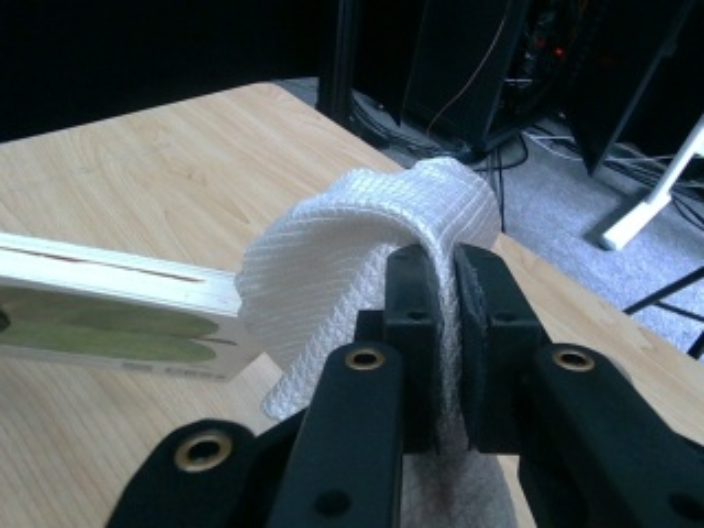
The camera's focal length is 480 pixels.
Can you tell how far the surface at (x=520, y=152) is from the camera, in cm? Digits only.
183.1
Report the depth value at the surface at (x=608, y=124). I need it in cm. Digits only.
148.8
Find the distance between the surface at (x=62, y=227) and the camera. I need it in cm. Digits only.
42.2
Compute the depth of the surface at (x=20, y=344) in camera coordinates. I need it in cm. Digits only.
19.4
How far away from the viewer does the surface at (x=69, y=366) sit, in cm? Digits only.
33.0
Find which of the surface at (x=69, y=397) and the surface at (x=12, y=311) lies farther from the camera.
surface at (x=69, y=397)
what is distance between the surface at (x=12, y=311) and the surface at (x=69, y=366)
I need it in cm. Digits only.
18.4
